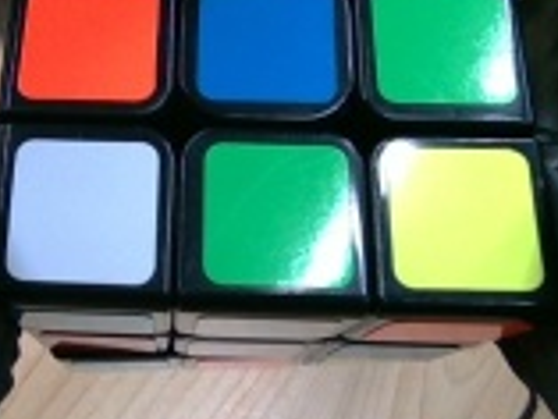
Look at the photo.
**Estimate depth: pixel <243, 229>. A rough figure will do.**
Depth: 8 cm.

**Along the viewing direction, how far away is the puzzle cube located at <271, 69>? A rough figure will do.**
The puzzle cube located at <271, 69> sits about 9 cm away.

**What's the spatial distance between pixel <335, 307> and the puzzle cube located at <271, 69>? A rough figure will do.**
3 cm

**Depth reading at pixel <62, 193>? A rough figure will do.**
That's 8 cm.

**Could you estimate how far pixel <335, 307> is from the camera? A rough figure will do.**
About 8 cm.

